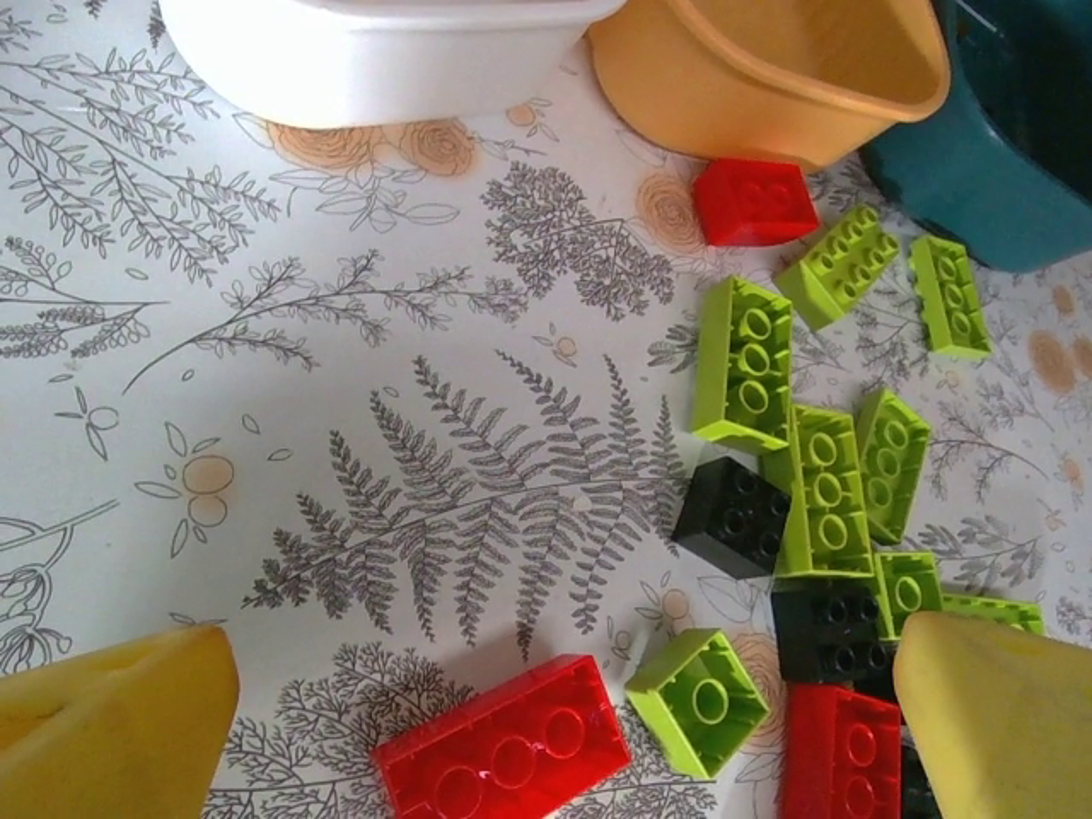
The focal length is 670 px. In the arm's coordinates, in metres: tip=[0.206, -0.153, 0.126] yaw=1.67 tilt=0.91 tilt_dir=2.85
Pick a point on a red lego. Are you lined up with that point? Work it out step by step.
Red lego: pixel (753, 203)
Spot straight below the gripper: (390, 660)
Offset right in the picture ≈ 0.133 m
Offset up in the picture ≈ 0.180 m
Picture right, in the arm's axes = (cos(yaw), sin(yaw)) = (cos(1.67), sin(1.67)) = (-0.099, 0.995)
Picture up, in the arm's axes = (-sin(yaw), cos(yaw)) = (-0.995, -0.099)
Move = offset right * picture right + offset up * picture up = 0.133 * (-0.099, 0.995) + 0.180 * (-0.995, -0.099) = (-0.192, 0.115) m
Goal = tip + move = (0.206, -0.153) + (-0.192, 0.115) = (0.014, -0.038) m
Distance to move = sqrt((-0.192)^2 + 0.115^2) = 0.224 m
Lined up (within 0.02 m)? 0.224 >= 0.02, so no
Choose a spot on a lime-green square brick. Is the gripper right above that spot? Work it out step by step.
Lime-green square brick: pixel (695, 698)
Spot straight below the gripper: (390, 660)
Offset right in the picture ≈ 0.088 m
Offset up in the picture ≈ -0.013 m
Picture right, in the arm's axes = (cos(yaw), sin(yaw)) = (cos(1.67), sin(1.67)) = (-0.099, 0.995)
Picture up, in the arm's axes = (-sin(yaw), cos(yaw)) = (-0.995, -0.099)
Move = offset right * picture right + offset up * picture up = 0.088 * (-0.099, 0.995) + (-0.013) * (-0.995, -0.099) = (0.004, 0.089) m
Goal = tip + move = (0.206, -0.153) + (0.004, 0.089) = (0.210, -0.064) m
Distance to move = sqrt(0.004^2 + 0.089^2) = 0.089 m
Lined up (within 0.02 m)? 0.089 >= 0.02, so no
